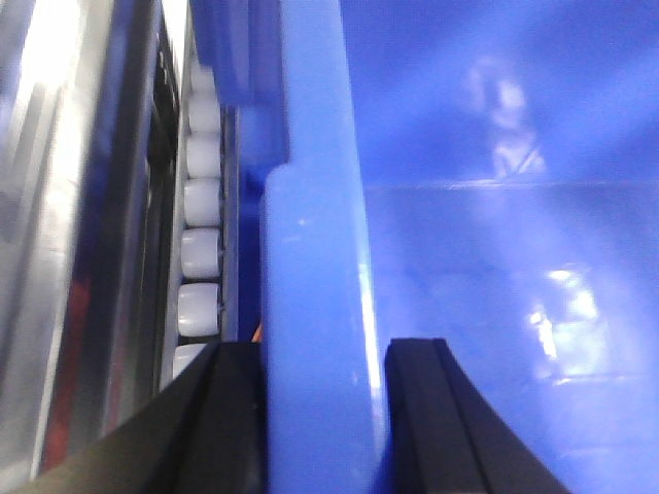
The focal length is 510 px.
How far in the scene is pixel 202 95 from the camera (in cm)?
35.9

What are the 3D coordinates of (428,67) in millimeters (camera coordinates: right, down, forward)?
(52, -71, 230)

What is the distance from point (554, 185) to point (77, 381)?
0.30 meters

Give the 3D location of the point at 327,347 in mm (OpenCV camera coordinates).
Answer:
(2, 20, 84)

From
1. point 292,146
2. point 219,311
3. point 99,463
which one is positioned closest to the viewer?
point 99,463

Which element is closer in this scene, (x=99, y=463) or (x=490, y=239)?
(x=99, y=463)

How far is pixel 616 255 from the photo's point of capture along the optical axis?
30.6 centimetres

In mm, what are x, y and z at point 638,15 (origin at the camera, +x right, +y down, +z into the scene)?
(138, -88, 216)

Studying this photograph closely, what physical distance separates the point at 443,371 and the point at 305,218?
3.7cm

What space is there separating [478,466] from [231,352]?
4.7 cm

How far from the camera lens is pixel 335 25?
0.12 meters

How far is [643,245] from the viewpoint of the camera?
31.0 cm

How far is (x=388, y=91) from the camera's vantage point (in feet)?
0.81

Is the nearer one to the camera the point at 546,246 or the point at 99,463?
the point at 99,463

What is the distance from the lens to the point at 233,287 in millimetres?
267

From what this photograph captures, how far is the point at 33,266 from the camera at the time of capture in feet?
0.88

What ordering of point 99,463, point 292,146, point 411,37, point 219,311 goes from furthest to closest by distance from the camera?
point 219,311, point 411,37, point 292,146, point 99,463

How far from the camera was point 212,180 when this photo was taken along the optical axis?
325mm

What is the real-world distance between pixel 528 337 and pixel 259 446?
0.24 m

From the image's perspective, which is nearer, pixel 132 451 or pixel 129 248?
pixel 132 451

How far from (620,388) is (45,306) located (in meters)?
0.30

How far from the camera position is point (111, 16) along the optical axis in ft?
1.18

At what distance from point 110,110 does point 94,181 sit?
5.5cm
